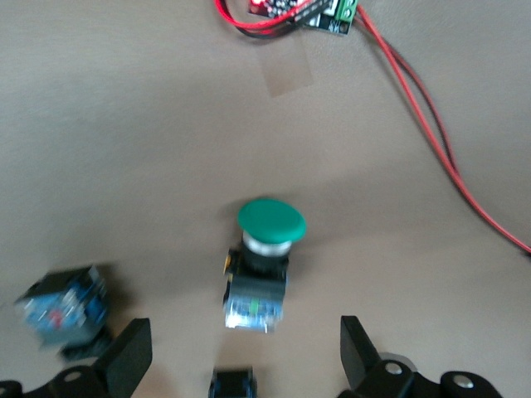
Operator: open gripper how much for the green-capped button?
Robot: 3.8 centimetres
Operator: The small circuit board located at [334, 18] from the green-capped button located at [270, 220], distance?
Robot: 10.6 centimetres
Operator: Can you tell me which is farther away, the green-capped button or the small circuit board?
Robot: the green-capped button
